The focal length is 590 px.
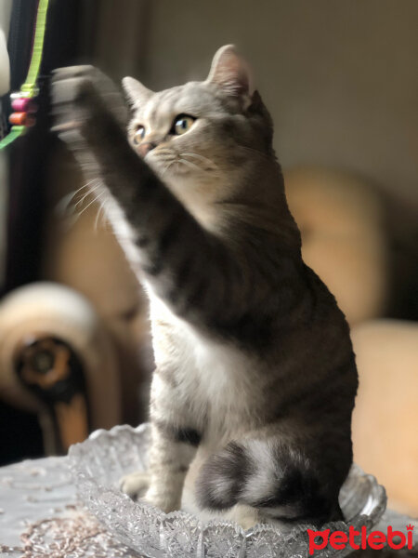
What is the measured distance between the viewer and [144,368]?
742 mm

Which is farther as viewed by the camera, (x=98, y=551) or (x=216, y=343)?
(x=98, y=551)

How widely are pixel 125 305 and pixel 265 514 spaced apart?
44cm

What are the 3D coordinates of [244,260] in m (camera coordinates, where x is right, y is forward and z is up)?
(0.03, 0.42, 0.01)

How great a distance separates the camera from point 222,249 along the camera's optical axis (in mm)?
400

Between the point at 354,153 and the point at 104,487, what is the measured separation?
396 mm

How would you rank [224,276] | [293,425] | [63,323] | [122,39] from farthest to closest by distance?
[63,323] > [122,39] > [293,425] > [224,276]

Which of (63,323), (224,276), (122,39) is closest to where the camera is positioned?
(224,276)

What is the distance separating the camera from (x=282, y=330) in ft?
1.49

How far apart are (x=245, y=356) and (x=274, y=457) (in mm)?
79

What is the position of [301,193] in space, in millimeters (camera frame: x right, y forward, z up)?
(86, 547, 79)

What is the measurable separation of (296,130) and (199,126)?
12cm

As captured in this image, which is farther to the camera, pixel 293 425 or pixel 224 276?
pixel 293 425

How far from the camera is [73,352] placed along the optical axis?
2.80 ft

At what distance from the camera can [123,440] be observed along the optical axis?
71 cm

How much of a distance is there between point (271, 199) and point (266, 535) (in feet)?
0.86

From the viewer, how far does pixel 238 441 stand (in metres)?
0.47

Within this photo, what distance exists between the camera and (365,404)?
66cm

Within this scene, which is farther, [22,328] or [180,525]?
[22,328]

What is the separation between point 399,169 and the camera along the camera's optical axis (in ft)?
2.06

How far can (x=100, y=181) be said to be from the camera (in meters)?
0.36

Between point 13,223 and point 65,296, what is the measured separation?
5.6 inches

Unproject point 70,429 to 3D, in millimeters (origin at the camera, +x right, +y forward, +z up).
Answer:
(-215, 909, -233)
